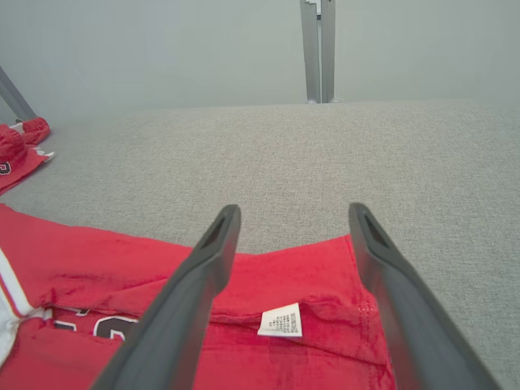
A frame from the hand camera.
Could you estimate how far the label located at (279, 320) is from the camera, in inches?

6.9 inches

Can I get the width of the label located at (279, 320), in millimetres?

26 millimetres

